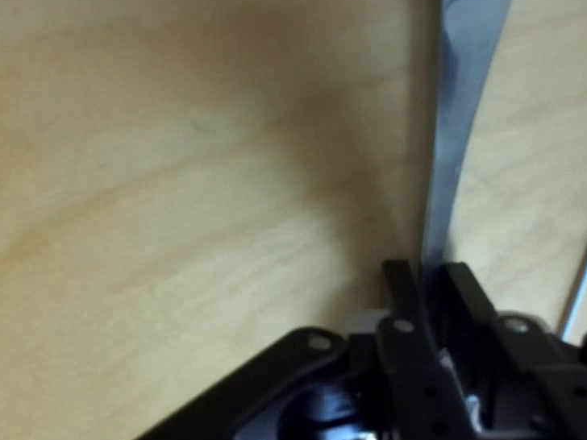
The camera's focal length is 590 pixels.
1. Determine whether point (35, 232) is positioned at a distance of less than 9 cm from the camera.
no
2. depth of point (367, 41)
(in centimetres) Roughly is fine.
16 cm
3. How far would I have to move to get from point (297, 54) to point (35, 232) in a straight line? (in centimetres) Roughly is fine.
9 cm
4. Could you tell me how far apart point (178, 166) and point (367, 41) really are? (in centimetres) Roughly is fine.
6 cm
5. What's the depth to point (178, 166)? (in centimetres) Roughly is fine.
17 cm
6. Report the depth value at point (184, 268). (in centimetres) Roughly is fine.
17 cm
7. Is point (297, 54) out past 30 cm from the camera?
no
